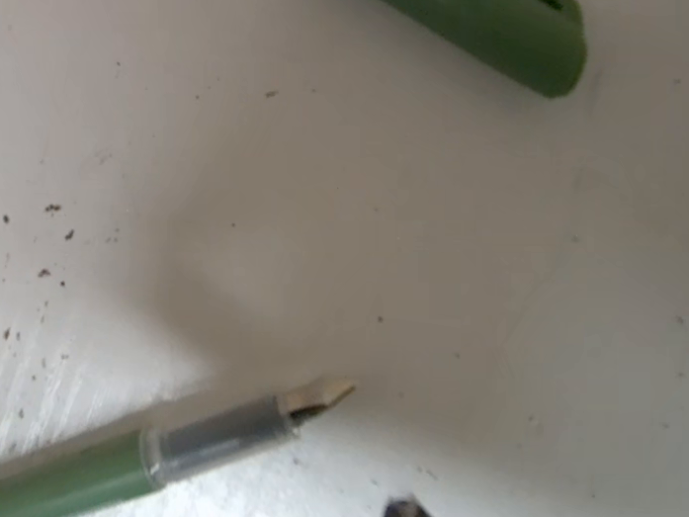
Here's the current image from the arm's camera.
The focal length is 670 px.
I want to know how far the green pen at (58, 490) is from the camera. (Unit: centimetres) 13.7
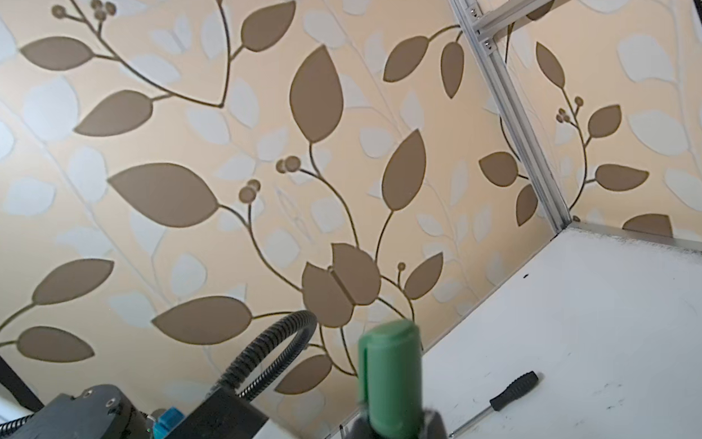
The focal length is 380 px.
I want to know how far point (624, 198) is from the camera. (Unit: centimetres) 62.3
